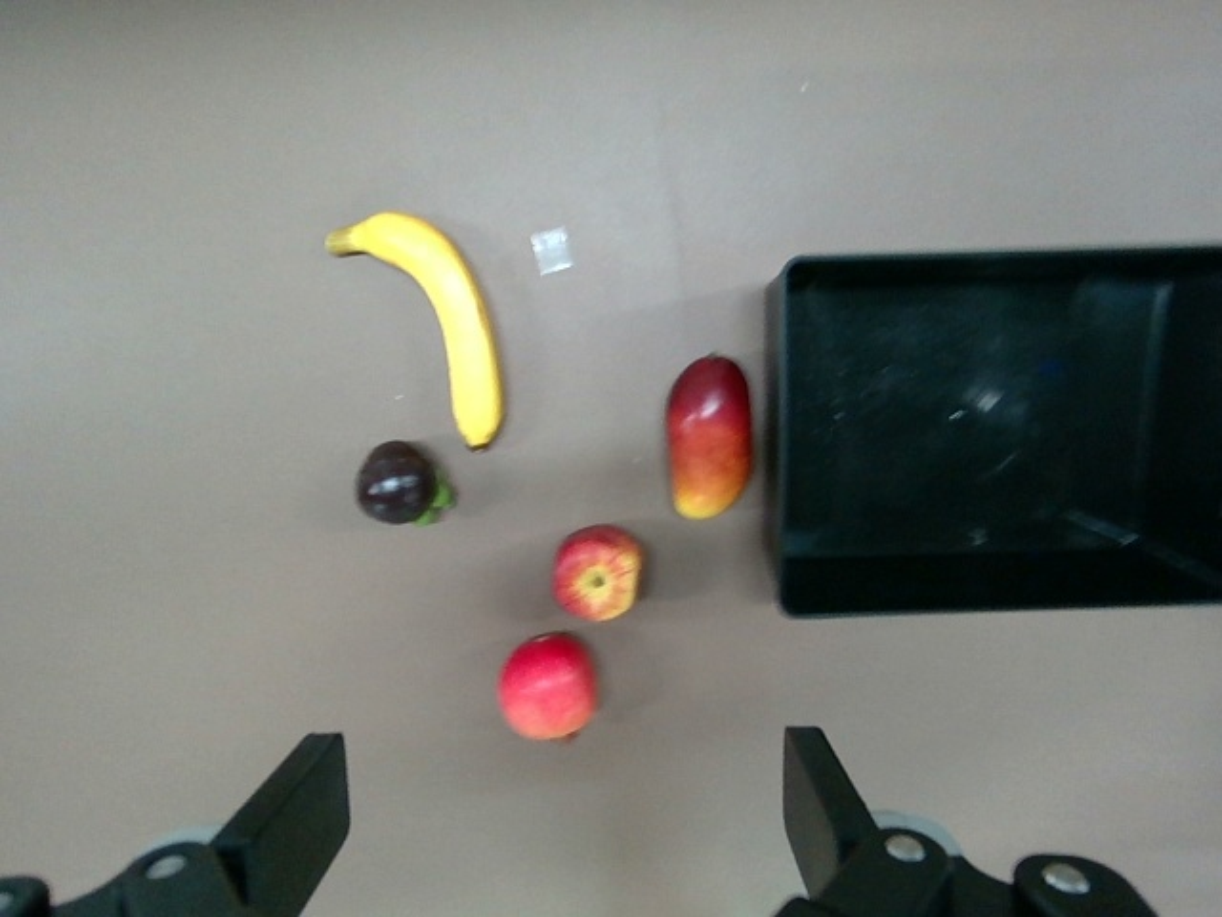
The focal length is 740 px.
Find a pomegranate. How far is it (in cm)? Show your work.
Location: (550, 688)
Opposite edges: (547, 635), (547, 740)
Span in pixels = 740 - 635 = 105 px
Physical span ≈ 7.9 cm
Depth = focal length * physical span / span in pixels = 740 * 7.9 / 105 = 55.7 cm
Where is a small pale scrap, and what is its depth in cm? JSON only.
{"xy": [554, 249], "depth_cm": 55.2}
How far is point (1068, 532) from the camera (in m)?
0.59
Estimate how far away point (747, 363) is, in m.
0.57
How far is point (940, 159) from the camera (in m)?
0.54
